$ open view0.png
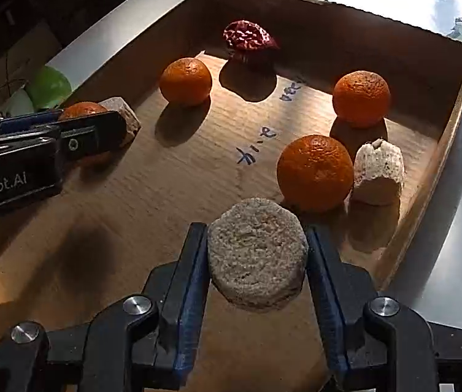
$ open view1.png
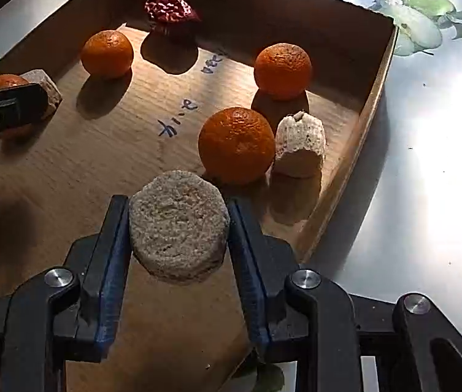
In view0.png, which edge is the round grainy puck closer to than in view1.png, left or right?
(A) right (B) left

A

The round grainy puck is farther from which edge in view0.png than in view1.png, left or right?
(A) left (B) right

A

